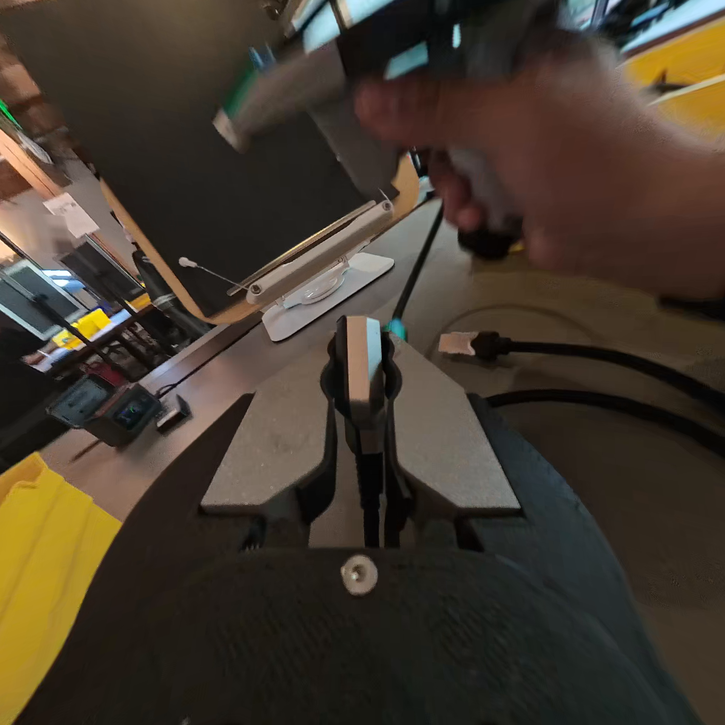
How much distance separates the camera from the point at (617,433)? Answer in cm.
Approx. 15.7 centimetres.
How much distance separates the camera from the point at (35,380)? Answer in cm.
Approx. 154.8 centimetres.
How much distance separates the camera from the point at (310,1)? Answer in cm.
Approx. 324.0 centimetres.
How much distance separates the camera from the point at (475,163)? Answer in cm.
Approx. 14.2 centimetres.
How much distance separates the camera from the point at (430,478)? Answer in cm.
Approx. 6.9 centimetres.
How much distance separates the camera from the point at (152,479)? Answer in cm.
Approx. 32.3 centimetres.
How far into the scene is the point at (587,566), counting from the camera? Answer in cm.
Approx. 5.4 centimetres.
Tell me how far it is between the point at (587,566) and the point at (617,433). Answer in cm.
Approx. 13.7 centimetres.
